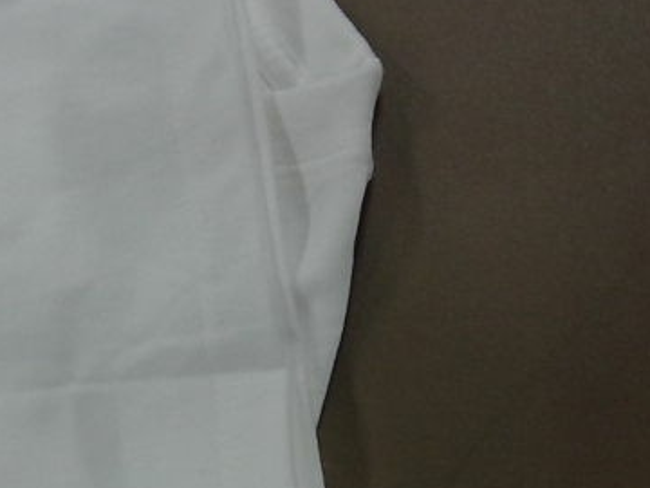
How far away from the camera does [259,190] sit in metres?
0.225

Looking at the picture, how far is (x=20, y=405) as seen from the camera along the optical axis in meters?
0.227

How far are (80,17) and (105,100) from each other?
0.029 metres

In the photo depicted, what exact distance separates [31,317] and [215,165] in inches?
2.67

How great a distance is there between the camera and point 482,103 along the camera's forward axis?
22.1cm

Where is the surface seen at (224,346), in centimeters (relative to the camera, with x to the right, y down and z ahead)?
(-2.6, 2.7, 21.8)

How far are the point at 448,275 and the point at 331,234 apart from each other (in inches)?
1.26

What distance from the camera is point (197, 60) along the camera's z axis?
0.237 m

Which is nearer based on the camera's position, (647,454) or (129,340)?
(647,454)

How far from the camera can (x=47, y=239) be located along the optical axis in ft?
0.774

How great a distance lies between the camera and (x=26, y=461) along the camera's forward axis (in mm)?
223

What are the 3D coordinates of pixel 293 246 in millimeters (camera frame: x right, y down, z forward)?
(-8, 1, 220)

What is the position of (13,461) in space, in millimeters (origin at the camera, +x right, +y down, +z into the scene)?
(-86, 60, 224)

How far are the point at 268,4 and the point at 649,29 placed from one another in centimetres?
10.0

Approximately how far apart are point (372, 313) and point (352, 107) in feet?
0.181

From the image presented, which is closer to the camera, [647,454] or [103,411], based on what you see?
[647,454]

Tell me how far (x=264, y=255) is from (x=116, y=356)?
4.9 centimetres

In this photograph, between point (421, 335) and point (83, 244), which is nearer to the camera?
point (421, 335)

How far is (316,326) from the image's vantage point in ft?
0.707

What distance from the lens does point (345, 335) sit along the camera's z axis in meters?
0.215

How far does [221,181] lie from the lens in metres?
0.228
